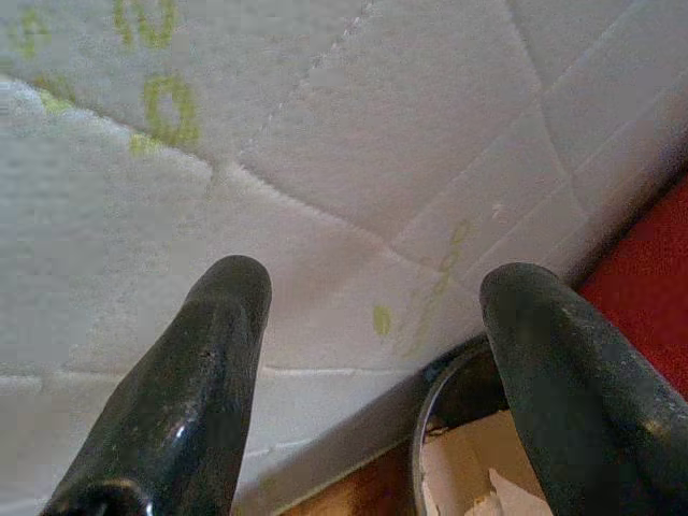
The image puts point column 535, row 100 at a depth of 19.9 cm.
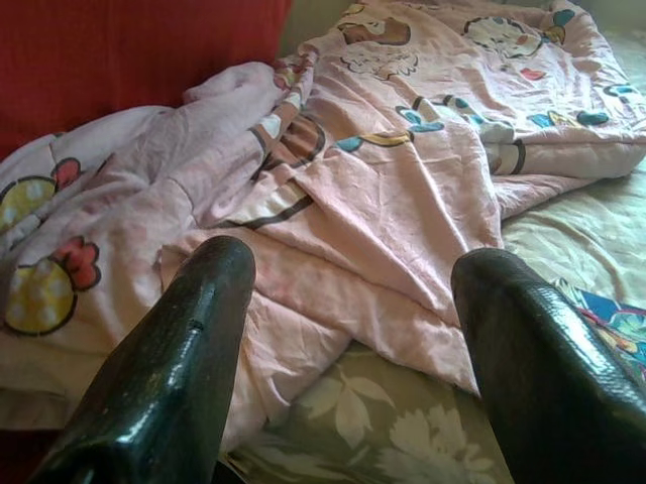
The image puts point column 26, row 79 at a depth of 36.8 cm.
